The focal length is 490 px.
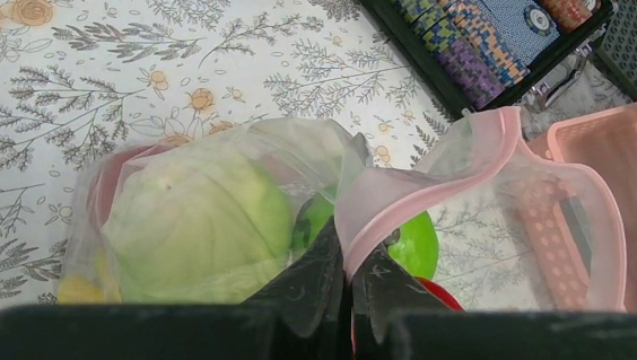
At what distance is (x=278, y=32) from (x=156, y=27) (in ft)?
0.347

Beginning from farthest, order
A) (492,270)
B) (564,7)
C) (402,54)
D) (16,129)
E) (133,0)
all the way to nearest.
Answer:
(564,7) → (402,54) → (492,270) → (133,0) → (16,129)

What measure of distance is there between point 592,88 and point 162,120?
1.613 ft

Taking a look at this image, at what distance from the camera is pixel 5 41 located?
14.81 inches

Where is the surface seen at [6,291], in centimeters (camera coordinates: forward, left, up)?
(33.2, 20.3, -7.3)

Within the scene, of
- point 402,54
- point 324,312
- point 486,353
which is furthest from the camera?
point 402,54

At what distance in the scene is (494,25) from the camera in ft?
1.570

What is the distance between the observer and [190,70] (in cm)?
41.4

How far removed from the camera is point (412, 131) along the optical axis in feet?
1.525

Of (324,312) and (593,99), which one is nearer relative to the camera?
(324,312)

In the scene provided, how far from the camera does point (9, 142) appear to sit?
0.358m

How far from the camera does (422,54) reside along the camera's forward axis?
0.456 m

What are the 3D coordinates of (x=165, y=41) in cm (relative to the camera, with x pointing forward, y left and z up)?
(41.5, 12.8, 11.7)

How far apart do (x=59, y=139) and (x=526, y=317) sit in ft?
1.292

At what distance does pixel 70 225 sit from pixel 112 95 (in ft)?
0.343

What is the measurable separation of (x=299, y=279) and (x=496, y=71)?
1.430 ft

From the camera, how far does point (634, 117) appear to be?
514mm

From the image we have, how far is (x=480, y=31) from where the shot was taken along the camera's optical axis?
47.0 centimetres

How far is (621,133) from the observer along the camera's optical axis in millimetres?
549

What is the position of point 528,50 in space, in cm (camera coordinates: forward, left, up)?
(50.7, -22.8, 14.1)

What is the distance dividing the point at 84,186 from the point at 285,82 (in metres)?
0.183

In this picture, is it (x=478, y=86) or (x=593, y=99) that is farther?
(x=593, y=99)

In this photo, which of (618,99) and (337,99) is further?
(618,99)
